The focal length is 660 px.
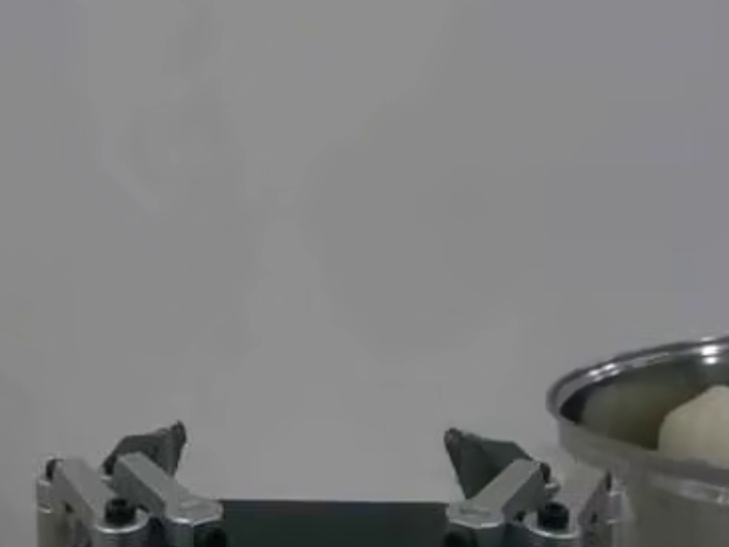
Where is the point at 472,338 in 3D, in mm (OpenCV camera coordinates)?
(106, 66, 680)

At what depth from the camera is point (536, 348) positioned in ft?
2.252

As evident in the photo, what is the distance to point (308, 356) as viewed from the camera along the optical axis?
2.192ft

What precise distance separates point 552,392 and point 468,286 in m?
0.258

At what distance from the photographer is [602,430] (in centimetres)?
45.4

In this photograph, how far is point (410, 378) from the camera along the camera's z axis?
0.678 m

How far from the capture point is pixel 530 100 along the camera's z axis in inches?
26.48

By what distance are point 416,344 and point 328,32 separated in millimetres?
321

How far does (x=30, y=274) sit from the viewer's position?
0.640 metres

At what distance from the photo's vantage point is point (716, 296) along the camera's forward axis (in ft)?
2.285

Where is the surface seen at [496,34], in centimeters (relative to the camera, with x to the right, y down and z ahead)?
(12.7, -23.3, 66.7)

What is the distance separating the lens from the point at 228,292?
0.657 metres

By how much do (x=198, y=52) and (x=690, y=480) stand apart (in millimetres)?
556

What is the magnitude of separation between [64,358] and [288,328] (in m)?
0.234

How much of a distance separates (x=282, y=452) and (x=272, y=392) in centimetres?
6.4

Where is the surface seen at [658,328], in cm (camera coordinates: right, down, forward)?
(29.1, 5.6, 69.4)

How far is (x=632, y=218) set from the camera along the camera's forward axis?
2.251ft

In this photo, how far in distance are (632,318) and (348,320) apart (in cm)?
28.4
